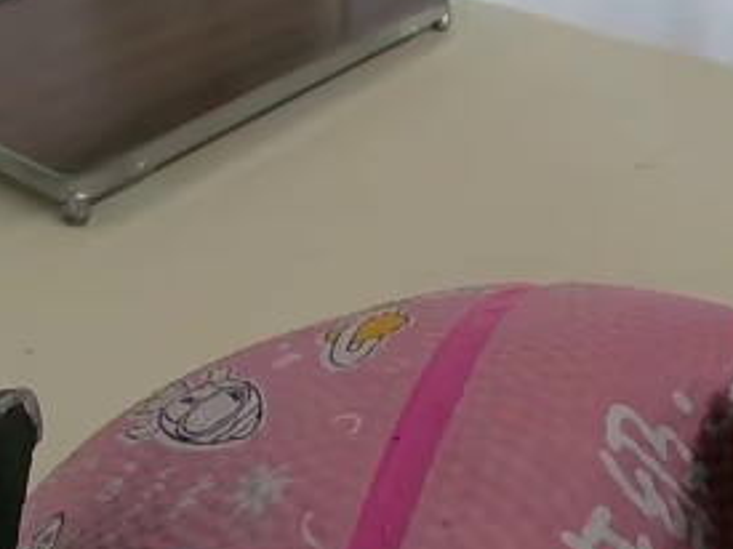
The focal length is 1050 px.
For the spot at (70,262) and the spot at (225,481), whose distance to the camera is larger?
A. the spot at (225,481)
B. the spot at (70,262)
B.
For the spot at (574,323) and the spot at (169,187), whose distance to the camera is larger?
A. the spot at (574,323)
B. the spot at (169,187)
B.
For the spot at (611,41) and the spot at (49,542), whose distance to the camera is larger?
A. the spot at (611,41)
B. the spot at (49,542)
A.
